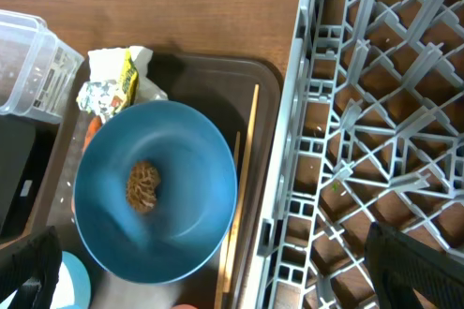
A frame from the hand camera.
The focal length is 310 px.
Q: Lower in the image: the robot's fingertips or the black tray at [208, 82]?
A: the robot's fingertips
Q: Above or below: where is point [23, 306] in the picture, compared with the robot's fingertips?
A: below
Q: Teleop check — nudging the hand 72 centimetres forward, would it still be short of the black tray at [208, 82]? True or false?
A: false
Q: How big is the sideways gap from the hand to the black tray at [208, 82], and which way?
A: left: 0.5 centimetres
